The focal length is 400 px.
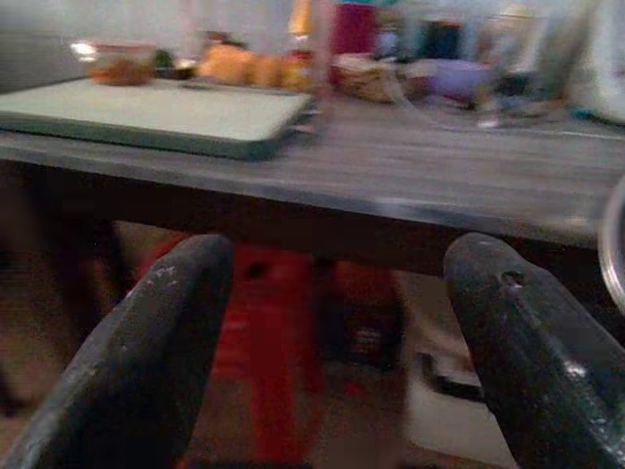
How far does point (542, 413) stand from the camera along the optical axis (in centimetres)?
6.2

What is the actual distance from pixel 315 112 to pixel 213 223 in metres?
0.320

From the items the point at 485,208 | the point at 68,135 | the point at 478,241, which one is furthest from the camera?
the point at 68,135

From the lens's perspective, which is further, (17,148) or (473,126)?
(473,126)

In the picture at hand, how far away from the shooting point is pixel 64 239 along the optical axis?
471 millimetres

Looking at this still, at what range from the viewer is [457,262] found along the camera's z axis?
9.7 cm

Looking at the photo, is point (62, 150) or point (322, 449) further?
point (322, 449)

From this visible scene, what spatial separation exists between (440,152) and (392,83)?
29.7cm

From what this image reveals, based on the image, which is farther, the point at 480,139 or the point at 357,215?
the point at 480,139

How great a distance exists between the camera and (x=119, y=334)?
60 mm

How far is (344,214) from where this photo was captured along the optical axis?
0.352 meters

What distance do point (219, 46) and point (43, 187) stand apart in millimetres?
398

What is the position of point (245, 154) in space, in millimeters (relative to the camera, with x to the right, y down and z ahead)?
(-69, -77, 396)

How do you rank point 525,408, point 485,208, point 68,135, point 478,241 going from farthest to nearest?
point 68,135, point 485,208, point 478,241, point 525,408

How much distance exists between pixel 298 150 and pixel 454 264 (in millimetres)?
367

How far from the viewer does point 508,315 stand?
71mm

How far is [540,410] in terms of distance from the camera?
6.2 cm

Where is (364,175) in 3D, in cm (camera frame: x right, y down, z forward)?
(5.0, -5.7, 39.5)

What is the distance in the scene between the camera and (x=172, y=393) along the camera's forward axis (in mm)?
64

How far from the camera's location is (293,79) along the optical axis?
64.6 cm

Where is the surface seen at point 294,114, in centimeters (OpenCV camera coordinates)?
(-2.6, -15.0, 50.7)

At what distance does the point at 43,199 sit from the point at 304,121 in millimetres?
335

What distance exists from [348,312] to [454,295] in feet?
2.737
